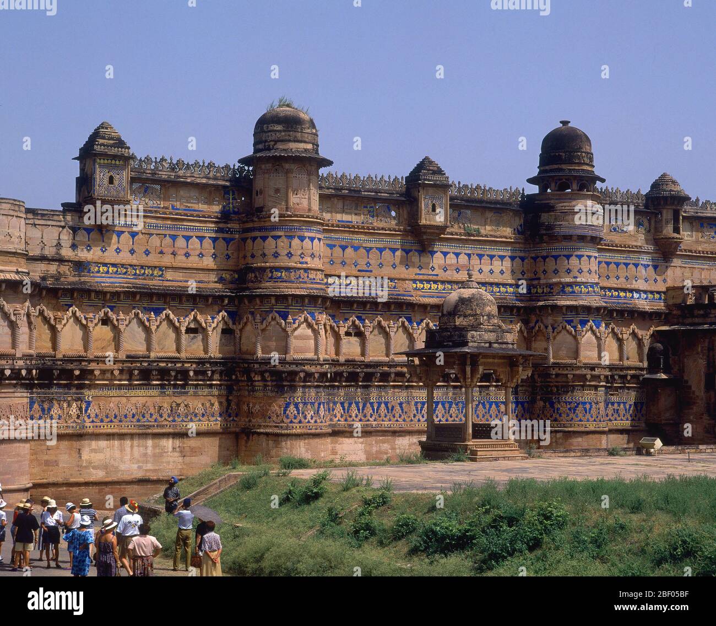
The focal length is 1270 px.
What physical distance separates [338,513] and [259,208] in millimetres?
13768

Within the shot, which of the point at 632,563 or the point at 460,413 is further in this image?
the point at 460,413

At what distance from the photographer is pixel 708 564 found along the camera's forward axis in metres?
20.4

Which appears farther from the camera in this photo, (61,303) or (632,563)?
(61,303)

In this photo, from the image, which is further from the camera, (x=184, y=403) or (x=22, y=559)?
(x=184, y=403)

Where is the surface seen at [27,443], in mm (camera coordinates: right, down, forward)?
(-8747, 3445, 33469)

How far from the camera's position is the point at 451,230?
4069cm

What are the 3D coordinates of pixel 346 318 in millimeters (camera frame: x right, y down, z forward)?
(-345, 177, 38719)

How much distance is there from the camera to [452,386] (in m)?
40.1

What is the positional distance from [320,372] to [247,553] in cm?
1340

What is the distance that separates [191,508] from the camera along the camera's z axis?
2606cm

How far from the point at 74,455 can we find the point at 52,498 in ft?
4.55

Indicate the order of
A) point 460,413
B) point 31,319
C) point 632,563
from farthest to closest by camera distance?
1. point 460,413
2. point 31,319
3. point 632,563

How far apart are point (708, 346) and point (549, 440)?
670 centimetres

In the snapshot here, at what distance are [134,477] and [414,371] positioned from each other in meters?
8.35

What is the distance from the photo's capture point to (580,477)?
94.3 feet

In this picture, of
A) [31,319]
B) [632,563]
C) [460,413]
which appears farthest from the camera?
[460,413]

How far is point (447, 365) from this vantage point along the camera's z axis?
113 feet

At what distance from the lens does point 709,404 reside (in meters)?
42.9

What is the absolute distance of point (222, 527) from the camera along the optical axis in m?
26.9

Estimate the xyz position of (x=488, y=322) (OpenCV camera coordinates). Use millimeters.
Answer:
(3589, 249, 34719)

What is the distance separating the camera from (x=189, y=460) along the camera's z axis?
3631cm

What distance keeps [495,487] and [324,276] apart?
44.7ft
